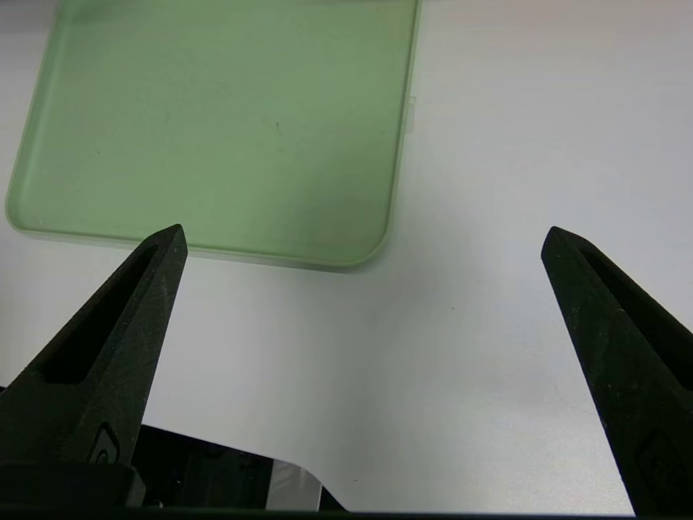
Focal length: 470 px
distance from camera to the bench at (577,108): 33.3 centimeters
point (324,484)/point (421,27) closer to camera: Point (324,484)
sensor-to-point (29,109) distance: 45.7 centimeters
